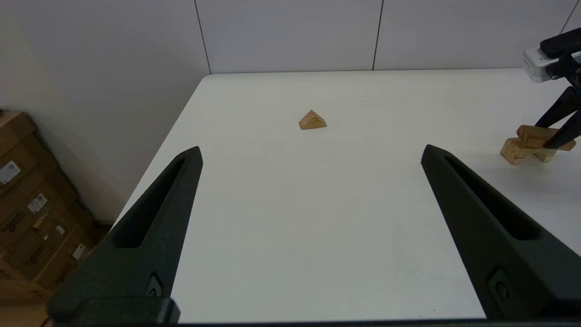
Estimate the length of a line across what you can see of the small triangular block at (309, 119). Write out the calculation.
True span ≈ 4.0 cm
Edge pixels: (299, 121), (321, 117)
Span in pixels = √((321 - 299)² + (121 - 117)²) = 22 px
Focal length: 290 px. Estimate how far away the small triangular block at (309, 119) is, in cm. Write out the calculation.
Distance from the camera = focal length × true span / span in pixels = 290 × 4.0 / 22 = 52.7 cm
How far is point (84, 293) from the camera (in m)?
0.059
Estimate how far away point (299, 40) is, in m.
0.678
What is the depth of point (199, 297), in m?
0.295
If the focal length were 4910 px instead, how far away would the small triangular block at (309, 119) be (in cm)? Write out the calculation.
Distance from the camera = focal length × true span / span in pixels = 4910 × 4.0 / 22 = 892.7 cm
